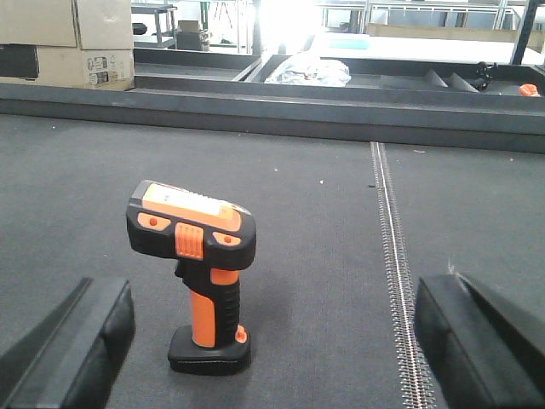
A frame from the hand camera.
Estimate how far from the lens the spot at column 259, row 76 is. -> 64 in
Between the spot at column 430, row 256 and the spot at column 96, row 207, which is nearer the lens? -> The spot at column 430, row 256
Estimate the distance from the camera to the spot at column 271, row 201. -> 27 in
